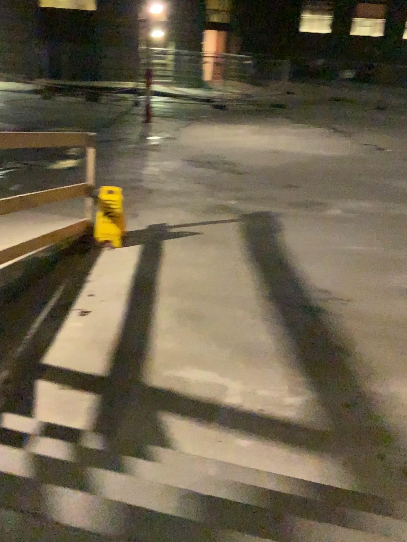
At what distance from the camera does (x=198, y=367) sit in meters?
3.91

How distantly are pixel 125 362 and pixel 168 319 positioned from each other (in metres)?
0.70

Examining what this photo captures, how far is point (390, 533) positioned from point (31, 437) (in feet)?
5.42

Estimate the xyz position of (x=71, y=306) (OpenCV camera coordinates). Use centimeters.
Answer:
(-112, 31, 458)

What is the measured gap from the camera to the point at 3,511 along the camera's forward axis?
1.74m

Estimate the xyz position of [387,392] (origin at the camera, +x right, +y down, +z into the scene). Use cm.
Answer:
(128, 84, 374)

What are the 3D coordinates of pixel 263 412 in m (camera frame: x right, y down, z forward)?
(0.39, 0.91, 3.48)

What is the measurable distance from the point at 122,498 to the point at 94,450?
61 cm

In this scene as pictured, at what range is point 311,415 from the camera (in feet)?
11.4

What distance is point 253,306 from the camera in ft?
15.7

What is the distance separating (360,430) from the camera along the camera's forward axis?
11.0ft

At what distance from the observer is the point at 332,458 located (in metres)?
3.10

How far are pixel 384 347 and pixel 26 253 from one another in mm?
3148

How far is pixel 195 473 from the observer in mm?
2559

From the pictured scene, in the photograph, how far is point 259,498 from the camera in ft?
7.58

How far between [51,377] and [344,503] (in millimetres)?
2071

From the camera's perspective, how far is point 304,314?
4.70m

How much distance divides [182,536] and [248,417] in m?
1.65
